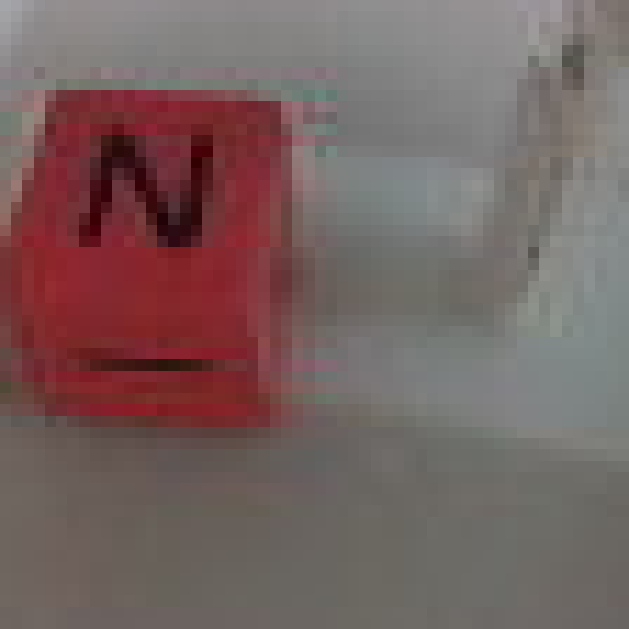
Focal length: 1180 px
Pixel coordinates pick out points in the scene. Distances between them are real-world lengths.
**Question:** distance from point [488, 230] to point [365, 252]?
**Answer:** 2.2 cm.

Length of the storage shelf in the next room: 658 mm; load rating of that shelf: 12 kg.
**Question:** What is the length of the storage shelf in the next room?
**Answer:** 658 mm

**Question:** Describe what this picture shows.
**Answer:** A red cube with black markings, including a letter N on top, sits on a pale surface, with a blurry whitish object at the upper right.

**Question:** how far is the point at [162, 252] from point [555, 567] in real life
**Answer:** 7.6 cm.

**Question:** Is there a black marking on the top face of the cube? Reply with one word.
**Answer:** Yes

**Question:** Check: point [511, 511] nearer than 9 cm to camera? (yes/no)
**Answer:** No.

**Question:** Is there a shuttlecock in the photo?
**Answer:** No, there is no shuttlecock in view.

